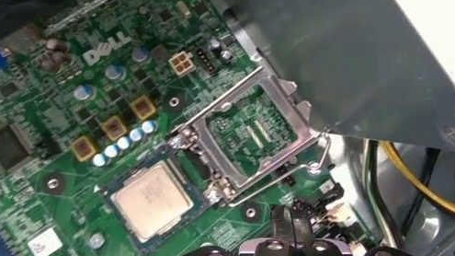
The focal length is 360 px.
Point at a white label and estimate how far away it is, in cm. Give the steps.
Location: (47, 242)
Opposite edges: (38, 234), (51, 254)
Span in pixels = √((51 − 38)² + (254 − 234)²) = 24 px
True span ≈ 1.2 cm
Depth = focal length × true span ÷ span in pixels = 360 × 1.2 ÷ 24 = 18.0 cm
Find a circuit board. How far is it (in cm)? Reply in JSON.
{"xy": [76, 120], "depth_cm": 19.6}
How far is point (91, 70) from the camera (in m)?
0.200
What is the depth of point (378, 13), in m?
0.084
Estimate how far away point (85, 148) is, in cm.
18.8
